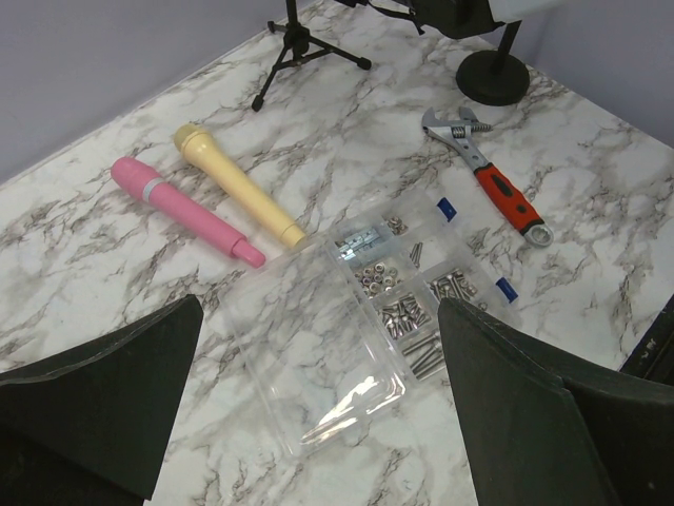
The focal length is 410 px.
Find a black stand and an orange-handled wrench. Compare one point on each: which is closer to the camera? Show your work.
Black stand: at (492, 78), depth ≈ 62.2 cm
Orange-handled wrench: at (509, 199), depth ≈ 52.3 cm
Depths: 52.3 < 62.2
Closer to the camera: orange-handled wrench
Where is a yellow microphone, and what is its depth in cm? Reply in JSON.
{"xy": [197, 147], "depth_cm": 52.8}
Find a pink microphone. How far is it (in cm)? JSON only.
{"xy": [137, 178], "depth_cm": 50.8}
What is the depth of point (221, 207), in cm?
53.6
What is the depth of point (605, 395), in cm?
6.2
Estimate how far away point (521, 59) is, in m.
0.702
